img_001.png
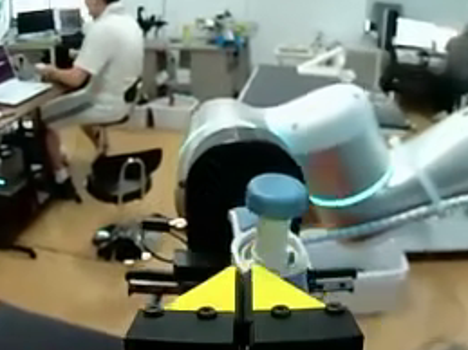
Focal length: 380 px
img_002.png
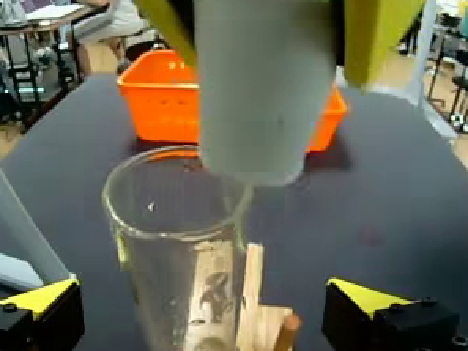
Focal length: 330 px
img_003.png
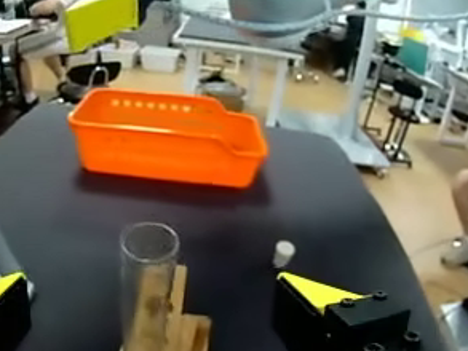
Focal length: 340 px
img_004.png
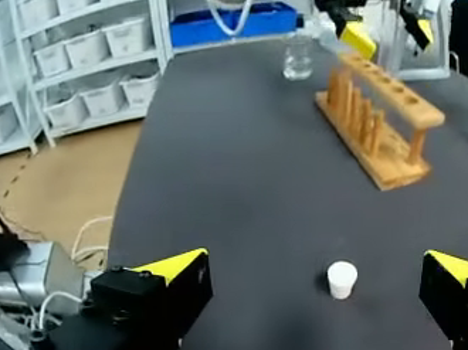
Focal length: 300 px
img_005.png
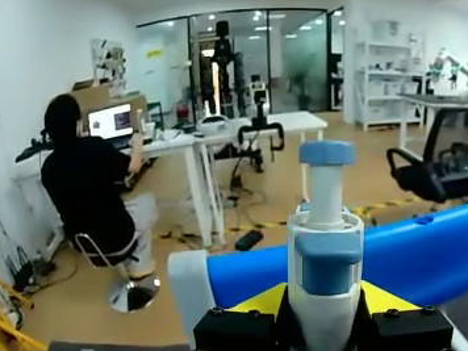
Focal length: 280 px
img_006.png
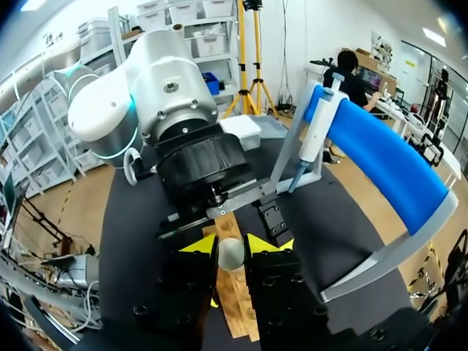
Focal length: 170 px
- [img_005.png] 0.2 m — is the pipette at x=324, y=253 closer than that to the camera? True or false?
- True
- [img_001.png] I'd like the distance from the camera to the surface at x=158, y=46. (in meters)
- 3.57 m
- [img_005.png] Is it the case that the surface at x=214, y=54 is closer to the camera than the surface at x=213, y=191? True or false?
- False
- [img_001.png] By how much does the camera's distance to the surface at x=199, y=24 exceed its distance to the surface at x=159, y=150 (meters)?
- 2.07 m
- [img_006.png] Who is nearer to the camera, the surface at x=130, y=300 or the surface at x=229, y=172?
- The surface at x=229, y=172
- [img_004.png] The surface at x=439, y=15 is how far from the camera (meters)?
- 0.43 m
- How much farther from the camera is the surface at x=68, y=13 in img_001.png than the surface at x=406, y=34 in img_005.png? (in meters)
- 0.97 m
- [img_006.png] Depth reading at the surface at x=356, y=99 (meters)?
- 1.02 m
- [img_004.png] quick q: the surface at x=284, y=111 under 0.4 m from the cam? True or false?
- False
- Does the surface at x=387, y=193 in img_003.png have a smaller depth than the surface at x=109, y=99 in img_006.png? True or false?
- False
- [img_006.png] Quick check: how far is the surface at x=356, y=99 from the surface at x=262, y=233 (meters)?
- 1.39 m
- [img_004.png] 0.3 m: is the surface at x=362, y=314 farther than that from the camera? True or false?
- False
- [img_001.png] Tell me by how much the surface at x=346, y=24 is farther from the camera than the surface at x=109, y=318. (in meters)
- 3.03 m
